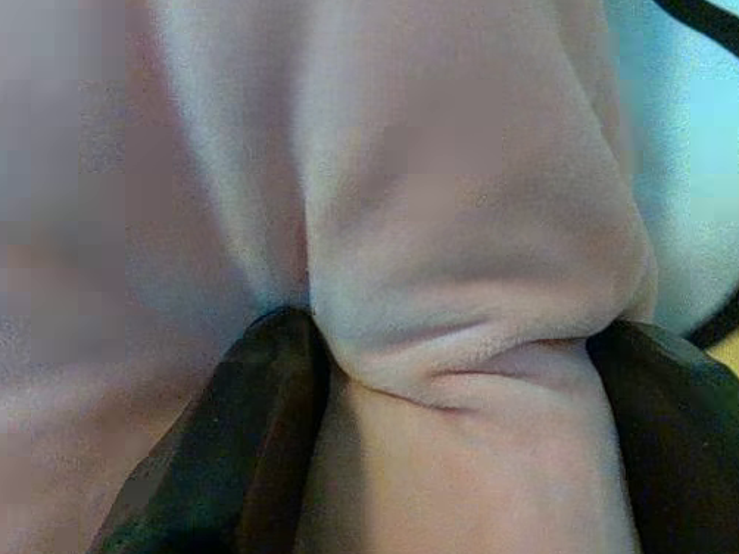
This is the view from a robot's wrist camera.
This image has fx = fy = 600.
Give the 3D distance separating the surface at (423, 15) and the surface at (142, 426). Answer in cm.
Estimated: 6.6 cm.
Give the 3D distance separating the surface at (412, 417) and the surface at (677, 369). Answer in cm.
Estimated: 3.5 cm.
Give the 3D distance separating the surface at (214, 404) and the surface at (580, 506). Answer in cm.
Estimated: 4.6 cm.
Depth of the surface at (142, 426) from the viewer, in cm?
It's 8.7 cm away.
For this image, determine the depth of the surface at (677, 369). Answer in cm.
I'd say 7.3 cm.
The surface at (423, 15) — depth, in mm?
Estimated at 64 mm.
